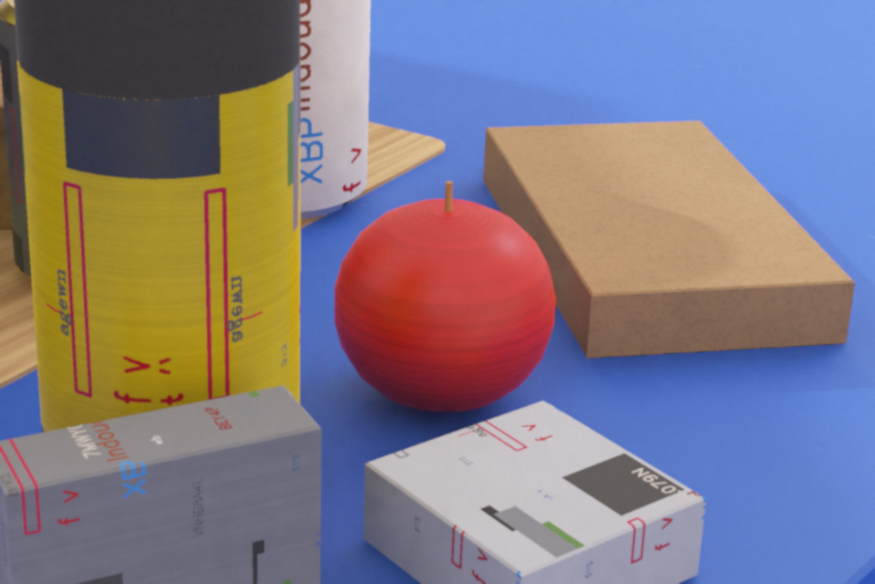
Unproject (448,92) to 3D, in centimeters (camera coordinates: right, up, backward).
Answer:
(0.6, 10.4, -93.9)

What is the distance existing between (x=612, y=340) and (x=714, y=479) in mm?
90

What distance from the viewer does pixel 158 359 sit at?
485 millimetres

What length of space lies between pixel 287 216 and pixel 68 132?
0.07 meters

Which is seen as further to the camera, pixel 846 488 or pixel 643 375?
pixel 643 375

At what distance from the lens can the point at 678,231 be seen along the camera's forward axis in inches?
27.90

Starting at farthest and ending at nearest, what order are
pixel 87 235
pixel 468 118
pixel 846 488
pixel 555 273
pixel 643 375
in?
pixel 468 118
pixel 555 273
pixel 643 375
pixel 846 488
pixel 87 235

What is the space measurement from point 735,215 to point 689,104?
0.22 metres

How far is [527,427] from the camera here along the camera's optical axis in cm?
55.7

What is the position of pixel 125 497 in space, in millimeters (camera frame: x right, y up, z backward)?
(-78, -51, -448)

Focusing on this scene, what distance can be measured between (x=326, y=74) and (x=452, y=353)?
0.20 metres

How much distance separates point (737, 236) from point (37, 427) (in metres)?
0.28

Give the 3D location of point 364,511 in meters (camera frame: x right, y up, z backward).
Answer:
(-0.022, -0.066, -0.542)

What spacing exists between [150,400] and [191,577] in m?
0.05

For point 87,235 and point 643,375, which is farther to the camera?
point 643,375

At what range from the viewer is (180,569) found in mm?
464

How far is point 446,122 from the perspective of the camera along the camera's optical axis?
2.939 feet

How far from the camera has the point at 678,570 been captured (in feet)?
1.73

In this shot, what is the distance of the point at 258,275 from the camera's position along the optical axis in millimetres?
488

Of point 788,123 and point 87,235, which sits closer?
point 87,235

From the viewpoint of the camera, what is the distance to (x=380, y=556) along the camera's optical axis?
0.54 m

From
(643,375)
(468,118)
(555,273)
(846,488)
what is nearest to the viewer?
(846,488)

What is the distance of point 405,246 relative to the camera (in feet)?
1.94
